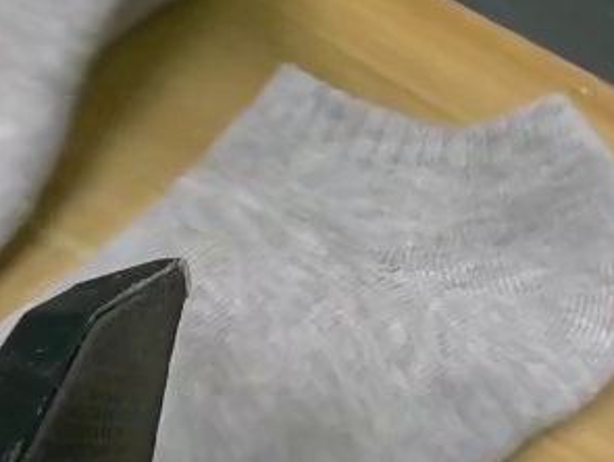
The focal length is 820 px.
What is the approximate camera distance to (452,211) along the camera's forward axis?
18.2 centimetres

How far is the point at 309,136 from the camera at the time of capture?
0.194 m

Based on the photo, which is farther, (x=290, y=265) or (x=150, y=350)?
(x=290, y=265)

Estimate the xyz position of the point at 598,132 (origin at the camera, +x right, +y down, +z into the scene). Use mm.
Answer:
(72, -24, 192)

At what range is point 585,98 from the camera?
0.645 feet

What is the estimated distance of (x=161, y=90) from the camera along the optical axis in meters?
0.202

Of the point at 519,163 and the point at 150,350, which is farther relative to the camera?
the point at 519,163

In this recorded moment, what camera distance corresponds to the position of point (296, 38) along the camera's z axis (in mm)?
210

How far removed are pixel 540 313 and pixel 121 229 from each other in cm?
9.2

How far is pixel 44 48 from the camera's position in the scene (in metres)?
0.193

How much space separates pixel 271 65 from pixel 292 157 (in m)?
0.030

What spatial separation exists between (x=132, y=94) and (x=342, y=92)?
5.1cm

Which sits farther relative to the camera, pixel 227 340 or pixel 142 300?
pixel 227 340

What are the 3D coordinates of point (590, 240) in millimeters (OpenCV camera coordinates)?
(63, 2, 176)

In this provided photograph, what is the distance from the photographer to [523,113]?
19.4cm

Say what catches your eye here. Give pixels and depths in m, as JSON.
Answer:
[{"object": "light grey ankle sock", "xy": [375, 302], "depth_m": 0.170}]

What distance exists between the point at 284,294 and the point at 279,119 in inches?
1.85

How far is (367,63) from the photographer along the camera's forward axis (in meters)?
0.206
